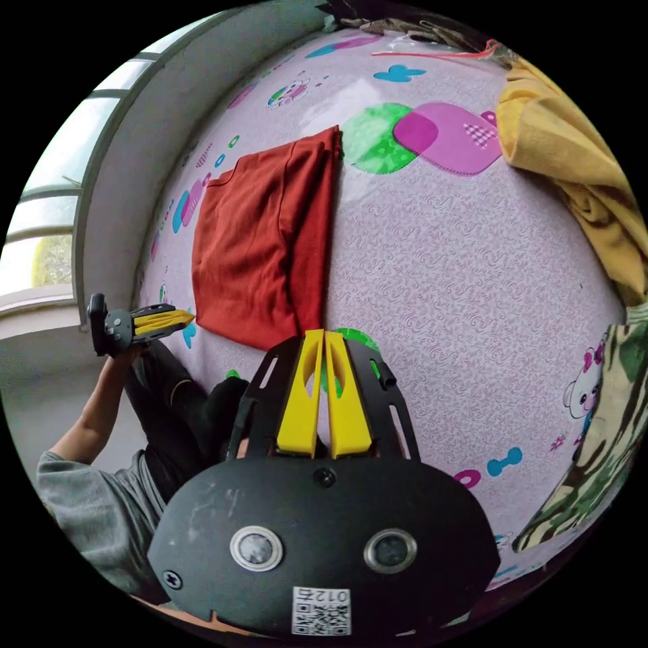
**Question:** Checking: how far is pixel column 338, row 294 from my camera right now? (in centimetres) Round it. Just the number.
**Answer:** 19

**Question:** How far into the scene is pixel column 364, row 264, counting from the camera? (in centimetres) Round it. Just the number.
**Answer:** 18

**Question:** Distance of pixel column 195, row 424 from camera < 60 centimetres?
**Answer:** yes

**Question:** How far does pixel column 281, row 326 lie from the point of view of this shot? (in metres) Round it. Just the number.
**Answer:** 0.22

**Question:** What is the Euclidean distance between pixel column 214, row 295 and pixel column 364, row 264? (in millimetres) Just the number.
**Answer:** 236

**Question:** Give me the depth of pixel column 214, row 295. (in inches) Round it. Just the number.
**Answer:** 11

